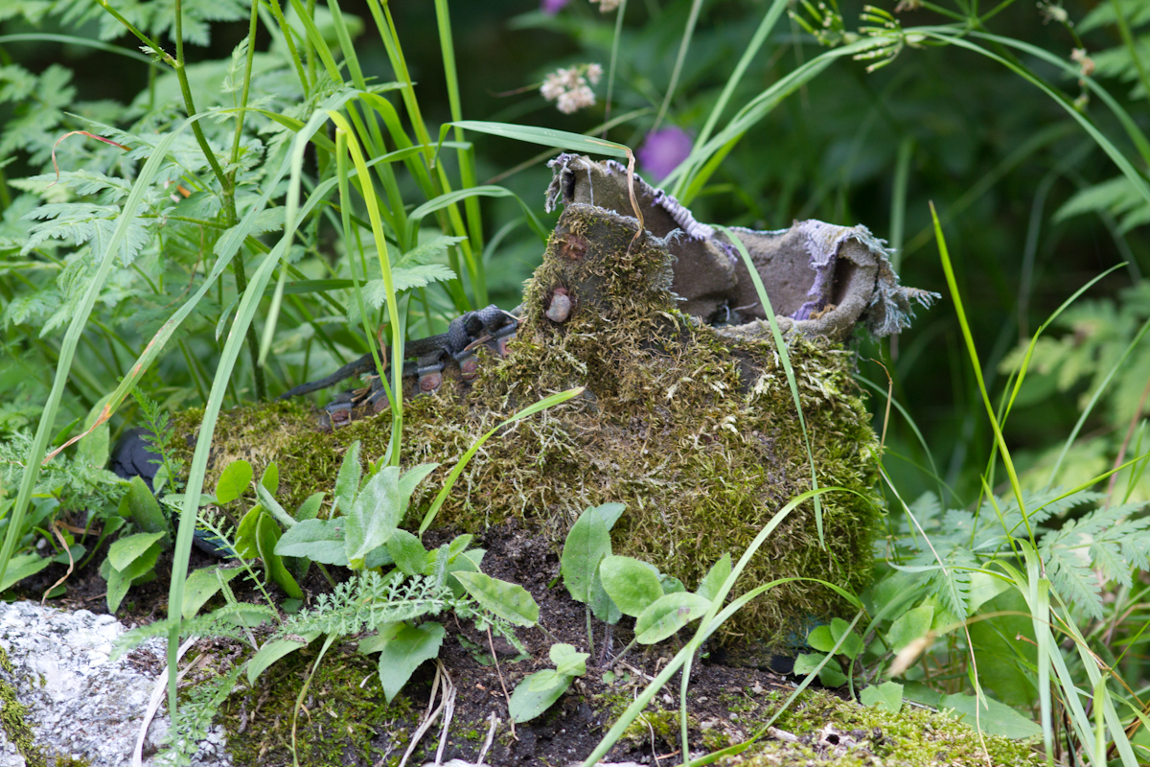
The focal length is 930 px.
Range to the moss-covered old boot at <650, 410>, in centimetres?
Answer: 35.2 centimetres.
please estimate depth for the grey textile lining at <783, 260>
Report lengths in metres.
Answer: 0.377 metres.
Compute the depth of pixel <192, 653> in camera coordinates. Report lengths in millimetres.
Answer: 300 millimetres.
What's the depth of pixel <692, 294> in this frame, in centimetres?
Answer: 36.9 centimetres.
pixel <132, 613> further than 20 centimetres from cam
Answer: Yes.
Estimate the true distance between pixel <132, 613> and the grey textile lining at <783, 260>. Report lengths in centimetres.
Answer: 27.9 centimetres.
